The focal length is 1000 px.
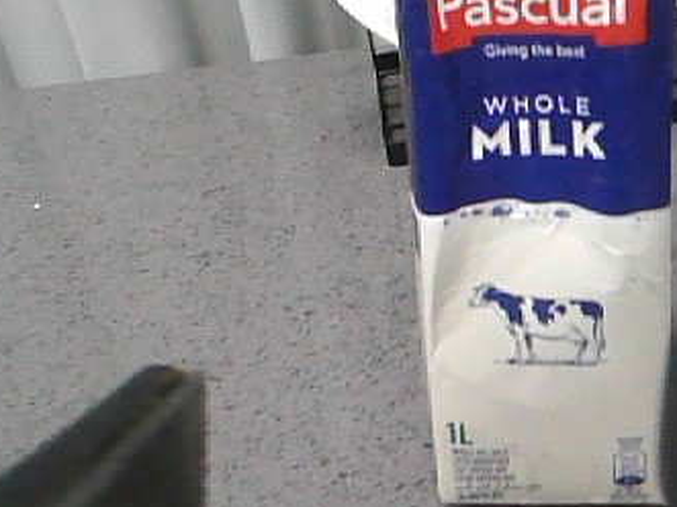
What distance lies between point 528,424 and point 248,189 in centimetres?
28.3

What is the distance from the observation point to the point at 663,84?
0.801ft

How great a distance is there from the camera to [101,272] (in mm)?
507

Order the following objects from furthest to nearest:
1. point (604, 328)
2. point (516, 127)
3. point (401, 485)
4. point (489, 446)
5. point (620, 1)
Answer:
point (401, 485) > point (489, 446) > point (604, 328) > point (516, 127) > point (620, 1)

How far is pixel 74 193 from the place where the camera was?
0.59 meters

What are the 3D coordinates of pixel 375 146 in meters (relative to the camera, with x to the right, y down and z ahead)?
(0.021, -0.061, 0.570)

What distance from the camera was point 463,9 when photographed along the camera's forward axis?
0.25 meters

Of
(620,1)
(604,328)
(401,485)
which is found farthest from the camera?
(401,485)

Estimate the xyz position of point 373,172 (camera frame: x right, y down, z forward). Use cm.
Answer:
(1.9, -4.4, 54.6)

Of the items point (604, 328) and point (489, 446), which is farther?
point (489, 446)

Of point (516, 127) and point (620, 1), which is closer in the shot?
point (620, 1)

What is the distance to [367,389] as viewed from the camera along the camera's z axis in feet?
1.30

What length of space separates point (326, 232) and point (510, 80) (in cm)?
25.6

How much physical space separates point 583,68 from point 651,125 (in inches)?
0.92

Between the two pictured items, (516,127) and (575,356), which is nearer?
(516,127)

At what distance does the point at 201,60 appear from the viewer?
73.6 centimetres

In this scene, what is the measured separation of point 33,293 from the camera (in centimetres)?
50.3

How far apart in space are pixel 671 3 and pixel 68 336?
0.32m

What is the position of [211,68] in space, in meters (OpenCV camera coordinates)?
(-0.089, -0.130, 0.711)

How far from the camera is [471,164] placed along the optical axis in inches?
10.47

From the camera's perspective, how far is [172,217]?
542 millimetres

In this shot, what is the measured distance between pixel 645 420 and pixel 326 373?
0.15 m

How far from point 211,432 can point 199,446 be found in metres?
0.29
